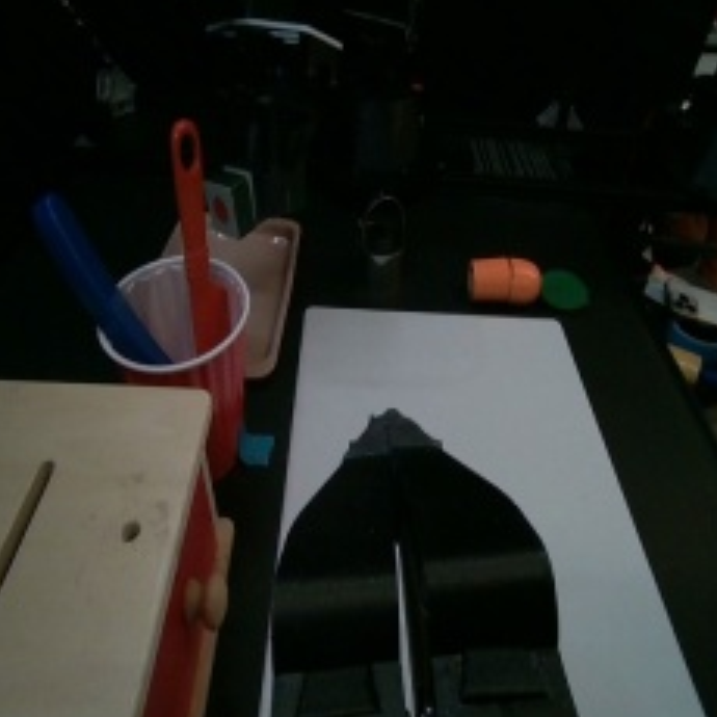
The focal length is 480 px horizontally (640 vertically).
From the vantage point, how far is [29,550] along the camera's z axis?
0.219m

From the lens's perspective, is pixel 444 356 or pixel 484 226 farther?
pixel 484 226

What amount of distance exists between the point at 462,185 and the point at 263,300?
0.317 metres

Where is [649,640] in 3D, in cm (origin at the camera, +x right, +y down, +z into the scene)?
(19.3, 14.0, 30.6)

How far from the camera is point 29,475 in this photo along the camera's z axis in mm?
242

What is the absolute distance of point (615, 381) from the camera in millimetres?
451

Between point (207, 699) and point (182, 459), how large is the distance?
117 millimetres

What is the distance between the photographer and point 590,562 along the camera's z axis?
0.339 meters

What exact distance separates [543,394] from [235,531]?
282 millimetres

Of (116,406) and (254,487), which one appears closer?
(116,406)

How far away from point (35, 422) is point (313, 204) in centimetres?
42.3

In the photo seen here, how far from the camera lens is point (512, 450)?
0.397m

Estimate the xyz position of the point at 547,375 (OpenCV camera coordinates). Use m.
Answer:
(0.180, 0.012, 0.450)

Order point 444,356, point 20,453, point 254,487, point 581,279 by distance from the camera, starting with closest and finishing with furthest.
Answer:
point 20,453, point 254,487, point 444,356, point 581,279

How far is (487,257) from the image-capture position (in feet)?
1.872

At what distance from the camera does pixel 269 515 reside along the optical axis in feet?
1.172

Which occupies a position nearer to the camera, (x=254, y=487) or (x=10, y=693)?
(x=10, y=693)

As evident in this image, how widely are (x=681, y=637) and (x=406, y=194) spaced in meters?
0.468

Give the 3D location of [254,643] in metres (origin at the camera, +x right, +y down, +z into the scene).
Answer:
(-0.066, 0.135, 0.303)

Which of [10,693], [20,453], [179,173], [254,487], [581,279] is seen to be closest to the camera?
[10,693]

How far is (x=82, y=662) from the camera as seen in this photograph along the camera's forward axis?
0.630 ft

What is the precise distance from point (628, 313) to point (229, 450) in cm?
43.0

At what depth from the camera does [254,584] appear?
0.326 m
